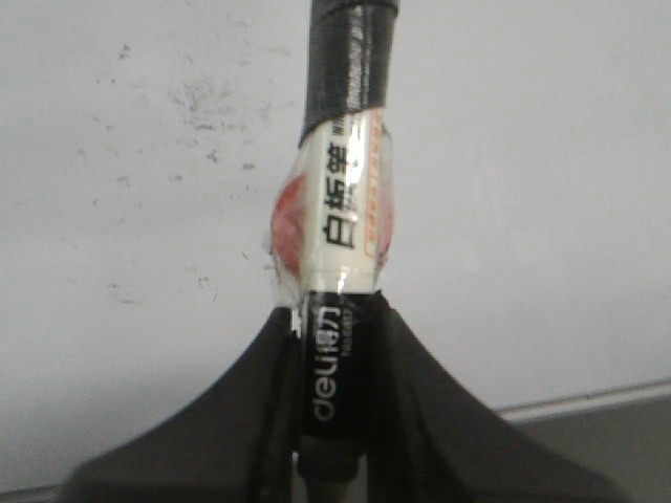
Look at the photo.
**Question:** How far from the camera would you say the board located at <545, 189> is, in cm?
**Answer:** ~30.9 centimetres

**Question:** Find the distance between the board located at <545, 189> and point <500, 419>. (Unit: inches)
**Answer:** ~10.4 inches

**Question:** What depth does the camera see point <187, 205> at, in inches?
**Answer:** ~11.5 inches

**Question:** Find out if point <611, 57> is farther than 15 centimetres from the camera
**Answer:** yes

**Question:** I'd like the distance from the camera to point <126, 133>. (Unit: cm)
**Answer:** ~27.1 centimetres

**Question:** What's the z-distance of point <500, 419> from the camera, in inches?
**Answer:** ~2.8 inches

